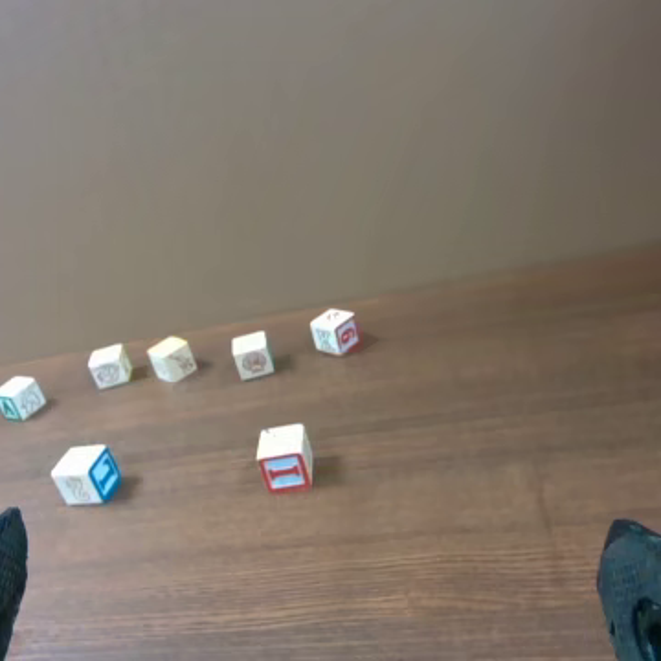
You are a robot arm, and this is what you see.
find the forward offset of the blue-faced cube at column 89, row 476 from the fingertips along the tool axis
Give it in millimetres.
~256 millimetres.
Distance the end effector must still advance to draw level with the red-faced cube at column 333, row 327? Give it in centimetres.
~40.2 centimetres.
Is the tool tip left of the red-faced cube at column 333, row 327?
Yes.
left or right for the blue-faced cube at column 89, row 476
Left.
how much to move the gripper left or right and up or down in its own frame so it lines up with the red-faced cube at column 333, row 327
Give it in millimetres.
Right by 14 millimetres, down by 144 millimetres.
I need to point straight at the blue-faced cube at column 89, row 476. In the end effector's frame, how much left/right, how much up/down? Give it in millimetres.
Left by 156 millimetres, down by 191 millimetres.
